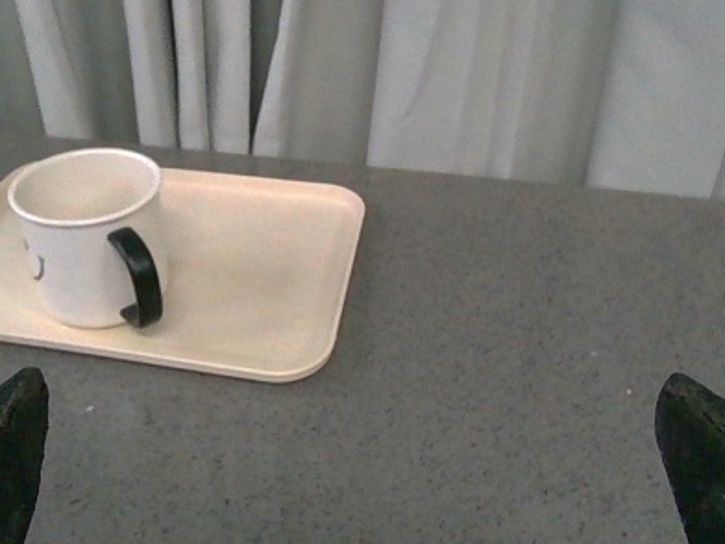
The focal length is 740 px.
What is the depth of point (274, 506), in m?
0.370
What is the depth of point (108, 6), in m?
0.670
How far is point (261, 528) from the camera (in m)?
0.360
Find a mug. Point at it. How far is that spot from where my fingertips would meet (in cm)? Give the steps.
Where the fingertips would meet: pixel (350, 394), depth ≈ 10.0 cm
Mug: pixel (84, 202), depth ≈ 50.4 cm
Forward = object depth - fingertip depth = 50.4 - 10.0 = 40.4 cm
Right of the fingertips ≈ -15.0 cm
Down from the fingertips ≈ -4.1 cm
Distance = √(forward² + right² + down²) = √(40.4² + (-15.0)² + (-4.1)²) = 43.3 cm
